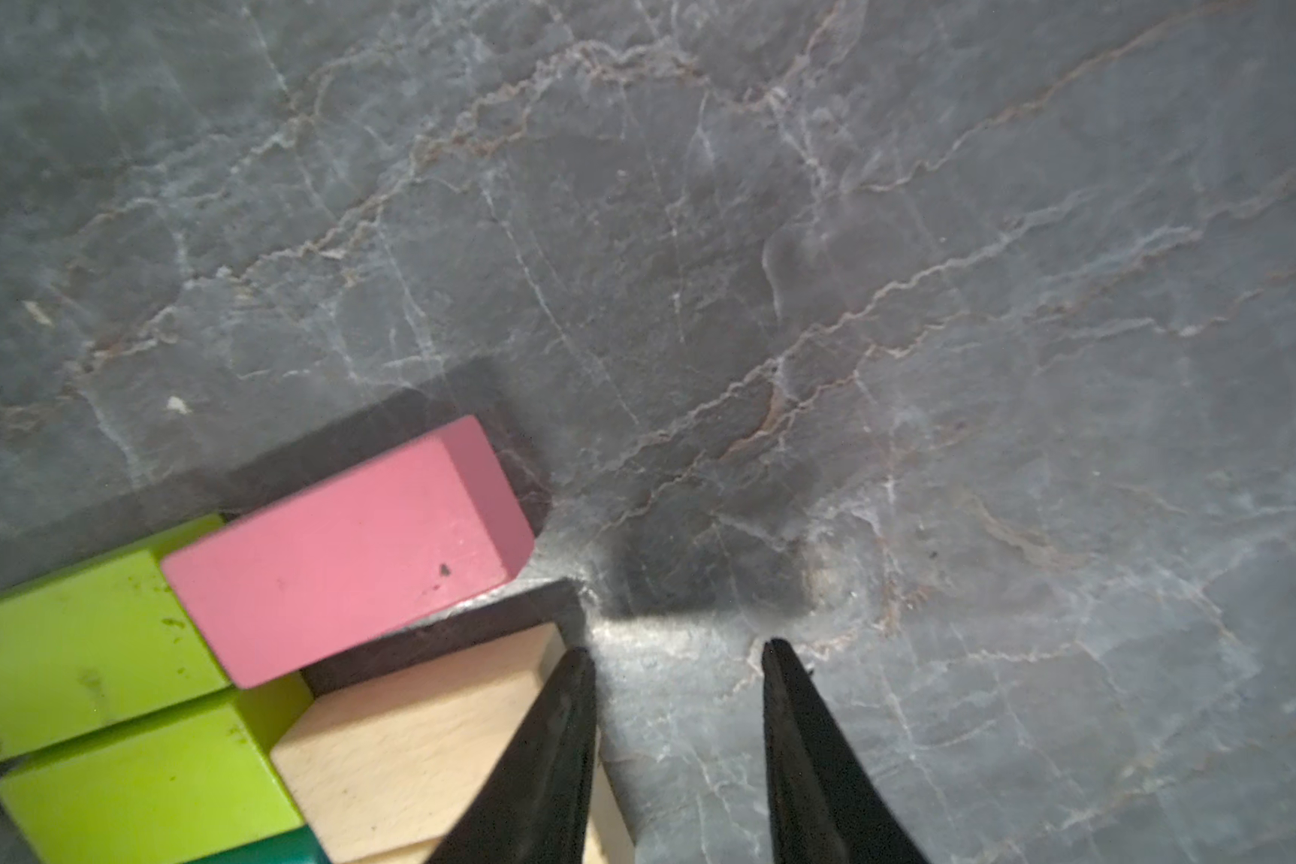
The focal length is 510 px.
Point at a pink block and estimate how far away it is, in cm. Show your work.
Pixel: (409, 532)
Opposite edges: (199, 629), (510, 488)
Span in pixels = sqrt((510 - 199)^2 + (629 - 488)^2) = 341 px
Physical span: about 6.3 cm
Depth = focal length * physical span / span in pixels = 510 * 6.3 / 341 = 9.4 cm
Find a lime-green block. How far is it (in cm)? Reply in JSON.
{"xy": [89, 651], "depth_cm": 9.8}
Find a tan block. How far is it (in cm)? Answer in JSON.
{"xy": [389, 753], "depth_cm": 10.2}
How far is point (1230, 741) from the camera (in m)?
0.111
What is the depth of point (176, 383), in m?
0.101
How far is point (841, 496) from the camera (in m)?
0.102
